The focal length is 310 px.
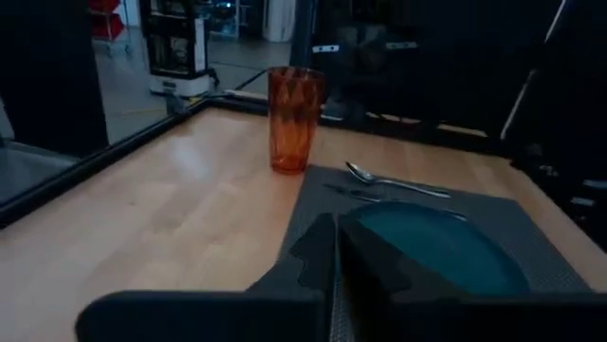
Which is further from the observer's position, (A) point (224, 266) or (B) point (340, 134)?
(B) point (340, 134)

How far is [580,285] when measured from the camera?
34.3 centimetres

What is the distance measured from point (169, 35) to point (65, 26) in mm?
1665

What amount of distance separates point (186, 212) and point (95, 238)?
9.5 cm

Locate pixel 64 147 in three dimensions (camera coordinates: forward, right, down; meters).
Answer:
(1.671, -1.331, -0.147)

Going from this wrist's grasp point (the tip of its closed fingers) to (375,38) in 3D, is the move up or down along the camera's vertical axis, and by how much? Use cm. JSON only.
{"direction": "up", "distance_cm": 23.9}

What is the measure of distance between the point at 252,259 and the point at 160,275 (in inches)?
3.44

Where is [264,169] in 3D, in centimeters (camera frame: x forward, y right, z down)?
(49.4, -6.7, -0.8)

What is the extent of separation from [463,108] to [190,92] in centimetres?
284.9

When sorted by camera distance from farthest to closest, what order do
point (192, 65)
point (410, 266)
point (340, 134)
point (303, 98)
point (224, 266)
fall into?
point (192, 65) → point (340, 134) → point (303, 98) → point (224, 266) → point (410, 266)

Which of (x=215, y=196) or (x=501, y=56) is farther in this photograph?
(x=501, y=56)

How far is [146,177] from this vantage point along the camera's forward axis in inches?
16.90

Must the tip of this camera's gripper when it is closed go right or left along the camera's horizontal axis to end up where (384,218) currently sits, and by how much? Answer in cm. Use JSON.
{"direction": "right", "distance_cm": 8.7}

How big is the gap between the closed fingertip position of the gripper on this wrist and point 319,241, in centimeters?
2.9

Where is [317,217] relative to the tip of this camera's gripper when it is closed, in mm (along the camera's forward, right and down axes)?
(287, 4, 36)

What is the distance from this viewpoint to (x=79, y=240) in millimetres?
311

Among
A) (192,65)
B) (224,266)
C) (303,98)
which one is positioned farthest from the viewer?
(192,65)

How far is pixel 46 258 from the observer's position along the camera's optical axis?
0.940 ft

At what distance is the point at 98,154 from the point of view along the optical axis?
0.45 metres

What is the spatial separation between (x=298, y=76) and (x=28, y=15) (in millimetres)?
1661

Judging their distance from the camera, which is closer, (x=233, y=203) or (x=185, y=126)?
(x=233, y=203)

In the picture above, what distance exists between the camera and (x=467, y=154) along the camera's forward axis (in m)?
0.67

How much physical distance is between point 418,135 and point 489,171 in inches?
6.66

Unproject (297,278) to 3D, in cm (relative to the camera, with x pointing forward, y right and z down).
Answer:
(6.2, -0.2, 2.1)

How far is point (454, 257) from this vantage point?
34.1 cm

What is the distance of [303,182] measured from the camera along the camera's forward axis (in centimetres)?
47.1

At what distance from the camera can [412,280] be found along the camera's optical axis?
6.1 centimetres
